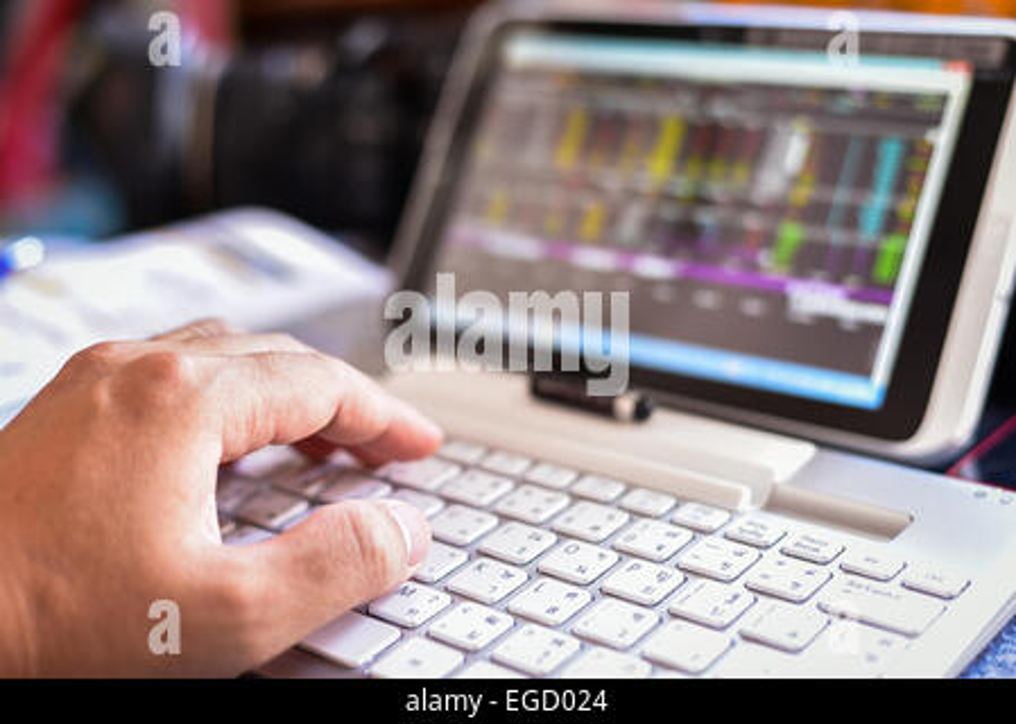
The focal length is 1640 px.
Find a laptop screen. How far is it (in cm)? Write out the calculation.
Position in the image: (732, 204)
Edge pixels: (451, 154), (967, 245)
Apparent size = √((967 − 451)² + (245 − 154)²) = 524 px
Real size ≈ 17.2 cm
Depth = focal length × real size / apparent size = 1640 × 17.2 / 524 = 53.8 cm
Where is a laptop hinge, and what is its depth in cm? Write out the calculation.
Position in the image: (609, 440)
Edge pixels: (392, 390), (790, 476)
Apparent size = √((790 − 392)² + (476 − 390)²) = 407 px
Real size ≈ 12.8 cm
Depth = focal length × real size / apparent size = 1640 × 12.8 / 407 = 51.6 cm
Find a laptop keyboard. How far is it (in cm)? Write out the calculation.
Position in the image: (591, 575)
Edge pixels: (225, 528), (937, 616)
Apparent size = √((937 − 225)² + (616 − 528)²) = 717 px
Real size ≈ 19.2 cm
Depth = focal length × real size / apparent size = 1640 × 19.2 / 717 = 43.9 cm
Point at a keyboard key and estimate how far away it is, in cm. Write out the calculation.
Position in the image: (881, 605)
Edge pixels: (820, 593), (937, 616)
Apparent size = √((937 − 820)² + (616 − 593)²) = 119 px
Real size ≈ 3.1 cm
Depth = focal length × real size / apparent size = 1640 × 3.1 / 119 = 42.7 cm
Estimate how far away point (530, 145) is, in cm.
59.3
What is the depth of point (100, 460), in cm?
41.9
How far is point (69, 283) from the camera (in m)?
0.633
